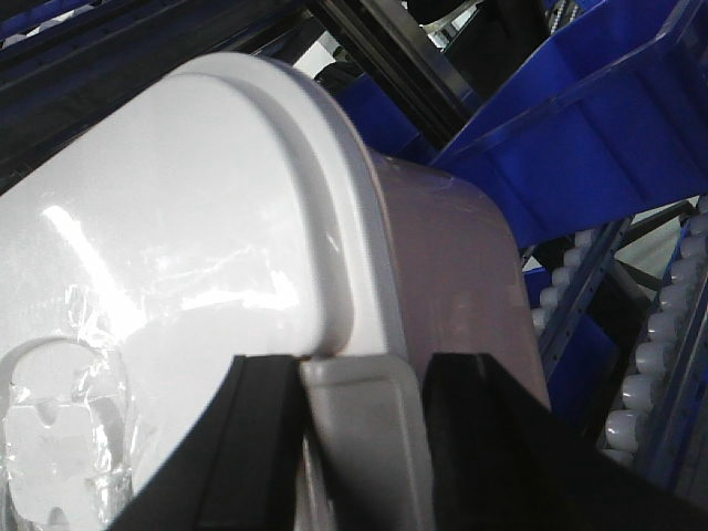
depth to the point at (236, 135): 135 mm
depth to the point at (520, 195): 664 mm
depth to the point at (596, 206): 605 mm
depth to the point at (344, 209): 119 mm
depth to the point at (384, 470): 102 mm
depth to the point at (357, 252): 117 mm
